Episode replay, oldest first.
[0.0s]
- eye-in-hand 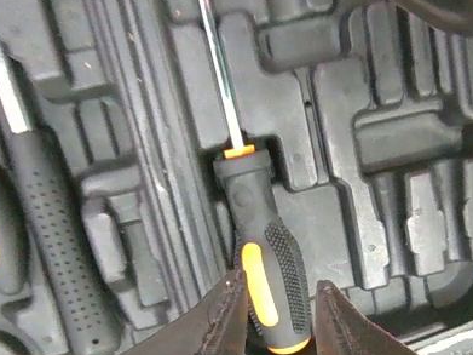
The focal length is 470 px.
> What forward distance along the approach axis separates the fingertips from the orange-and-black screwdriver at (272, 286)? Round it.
3 centimeters.
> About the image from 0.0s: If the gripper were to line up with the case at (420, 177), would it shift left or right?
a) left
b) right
b
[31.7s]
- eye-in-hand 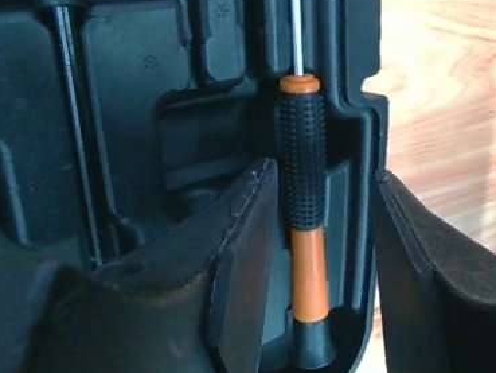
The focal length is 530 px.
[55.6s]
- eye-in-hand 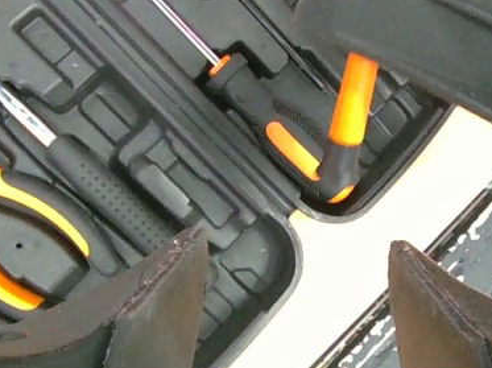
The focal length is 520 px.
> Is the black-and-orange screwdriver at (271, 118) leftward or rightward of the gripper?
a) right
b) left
b
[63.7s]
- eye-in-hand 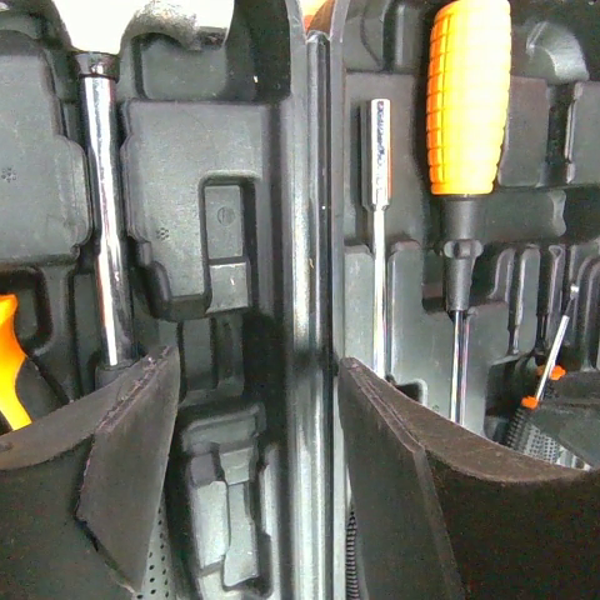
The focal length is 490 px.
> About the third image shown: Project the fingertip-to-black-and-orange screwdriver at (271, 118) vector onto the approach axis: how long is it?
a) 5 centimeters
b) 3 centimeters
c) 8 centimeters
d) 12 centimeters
d
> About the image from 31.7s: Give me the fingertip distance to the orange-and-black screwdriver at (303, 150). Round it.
1 centimeter.
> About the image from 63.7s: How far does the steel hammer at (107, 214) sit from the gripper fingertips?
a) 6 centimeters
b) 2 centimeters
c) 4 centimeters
a
